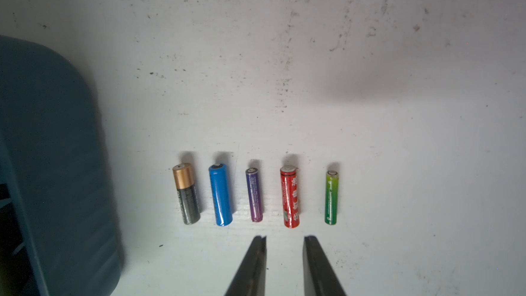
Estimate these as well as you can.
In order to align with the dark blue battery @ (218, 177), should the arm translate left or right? Should be left.
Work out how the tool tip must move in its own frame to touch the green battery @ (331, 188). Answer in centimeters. It's 4.1 cm right, 2.1 cm down and 6.4 cm forward.
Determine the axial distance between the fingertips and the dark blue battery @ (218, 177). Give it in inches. 2.6 in along the approach axis.
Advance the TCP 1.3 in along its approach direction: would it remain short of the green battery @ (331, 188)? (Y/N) Y
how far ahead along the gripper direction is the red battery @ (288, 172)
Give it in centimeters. 6.5 cm more.
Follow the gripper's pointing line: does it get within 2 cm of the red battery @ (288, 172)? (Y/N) Y
